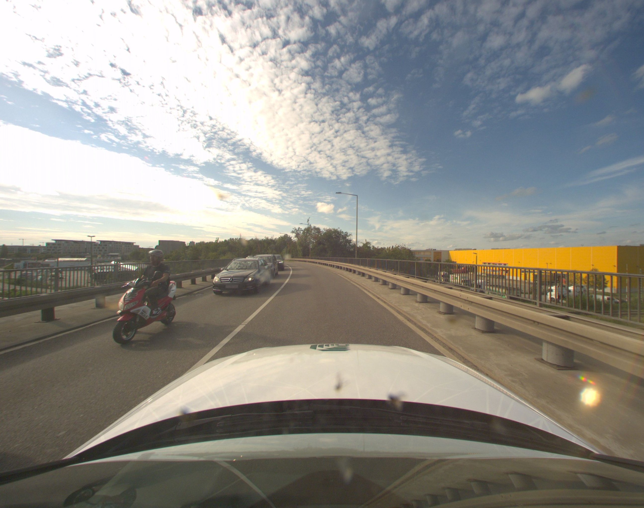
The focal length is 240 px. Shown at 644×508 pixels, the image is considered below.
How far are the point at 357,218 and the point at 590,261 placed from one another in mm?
93028

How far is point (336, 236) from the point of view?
58.0 m

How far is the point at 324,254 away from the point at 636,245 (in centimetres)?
9017

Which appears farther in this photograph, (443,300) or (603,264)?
(603,264)

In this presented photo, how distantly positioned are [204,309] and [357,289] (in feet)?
18.7

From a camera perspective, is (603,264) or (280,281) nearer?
(280,281)

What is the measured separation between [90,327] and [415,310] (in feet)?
24.8

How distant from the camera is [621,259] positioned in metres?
68.9

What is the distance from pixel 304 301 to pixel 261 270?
3.73m

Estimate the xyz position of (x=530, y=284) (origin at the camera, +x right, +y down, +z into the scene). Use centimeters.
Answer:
(547, 86, 647)

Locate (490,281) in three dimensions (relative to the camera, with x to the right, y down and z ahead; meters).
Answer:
(5.43, 0.95, 7.98)

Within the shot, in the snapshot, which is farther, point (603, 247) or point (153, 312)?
point (603, 247)

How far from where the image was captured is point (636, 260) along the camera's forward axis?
68.9 meters

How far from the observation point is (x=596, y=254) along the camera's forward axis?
244ft

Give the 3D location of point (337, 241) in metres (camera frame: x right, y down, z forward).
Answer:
(2.74, -2.50, 58.12)

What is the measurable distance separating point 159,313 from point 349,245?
54.1 meters

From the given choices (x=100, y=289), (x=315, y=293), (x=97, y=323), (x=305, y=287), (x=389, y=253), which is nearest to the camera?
(x=97, y=323)

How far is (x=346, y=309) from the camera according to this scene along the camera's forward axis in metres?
6.53

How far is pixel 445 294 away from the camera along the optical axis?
5156 millimetres

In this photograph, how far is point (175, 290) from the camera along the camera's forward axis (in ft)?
18.3

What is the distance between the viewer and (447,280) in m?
10.5

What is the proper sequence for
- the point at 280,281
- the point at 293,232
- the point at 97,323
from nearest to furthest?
the point at 97,323 < the point at 280,281 < the point at 293,232

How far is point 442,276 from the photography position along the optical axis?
11.0 meters
